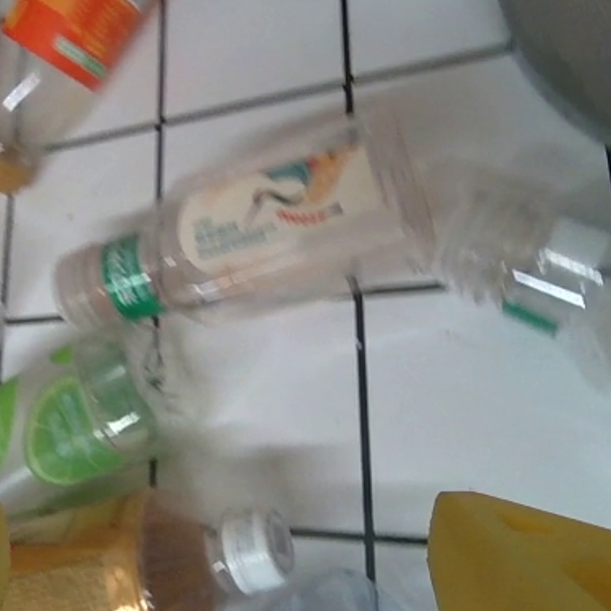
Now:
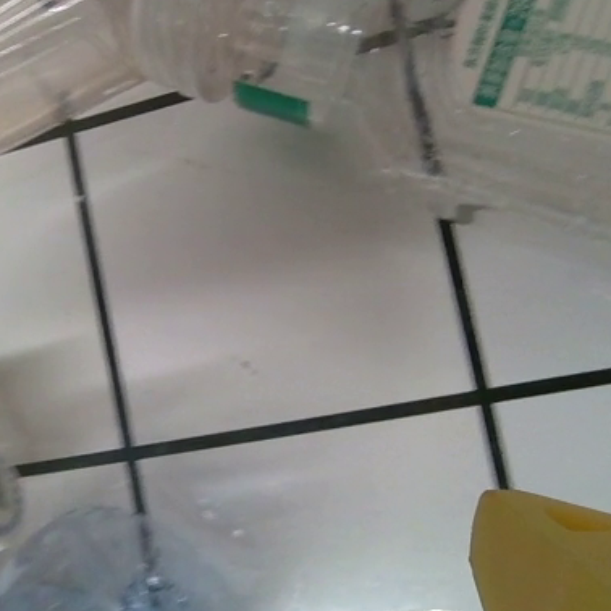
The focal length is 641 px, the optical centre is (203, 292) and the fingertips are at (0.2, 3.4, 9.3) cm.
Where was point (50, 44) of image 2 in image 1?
[377, 254]
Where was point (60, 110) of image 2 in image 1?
[354, 280]
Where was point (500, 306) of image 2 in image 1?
out of view
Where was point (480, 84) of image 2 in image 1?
out of view
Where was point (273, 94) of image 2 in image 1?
[532, 313]
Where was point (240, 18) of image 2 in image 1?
[517, 259]
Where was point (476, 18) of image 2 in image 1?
out of view
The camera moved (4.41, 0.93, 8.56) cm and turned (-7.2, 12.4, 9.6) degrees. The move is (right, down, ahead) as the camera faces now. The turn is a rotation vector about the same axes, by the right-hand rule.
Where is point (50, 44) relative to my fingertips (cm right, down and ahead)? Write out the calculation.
In image 1: (377, 254)
Lens distortion: small
With the camera's turn undone = (377, 254) rotated by (7.2, -12.4, -9.6) degrees = (221, 158)
Parallax in x = 221 − 50 = 171 px
Pixels from centre = 221 − 203 = 18 px
Depth = (focal length × move right − pixels from centre × move ahead) ÷ parallax = (641 × 4.41 − 18 × 8.56) ÷ 171 = (2826.81 − 154.08) ÷ 171 = 2672.73 ÷ 171 = 15.6 cm
Right of the camera = (x − centre x) × depth ÷ focal length = (50 − 203) × 15.6 ÷ 641 = -3.7 cm
Down from the camera = (y − centre y) × depth ÷ focal length = (44 − 292) × 15.6 ÷ 641 = -6.0 cm
From the fingertips = (right, down, depth) − fingertips = (-3.7, -6.0, 15.6) − (0.2, 3.4, 9.3) = (-3.9, -9.4, 6.3) cm
Between the fingers? no
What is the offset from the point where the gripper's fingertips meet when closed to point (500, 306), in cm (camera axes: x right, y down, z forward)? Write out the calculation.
In image 1: out of view, so can't triangulate
Depth by eye ≈ 16.6 cm
Right of the camera = (x − centre x) × depth ÷ focal length = (500 − 203) × 16.6 ÷ 641 = 7.7 cm
Down from the camera = (y − centre y) × depth ÷ focal length = (306 − 292) × 16.6 ÷ 641 = 0.4 cm
From the fingertips = (right, down, depth) − fingertips = (7.7, 0.4, 16.6) − (0.2, 3.4, 9.3) = (7.5, -3.0, 7.3) cm
Between the fingers? no
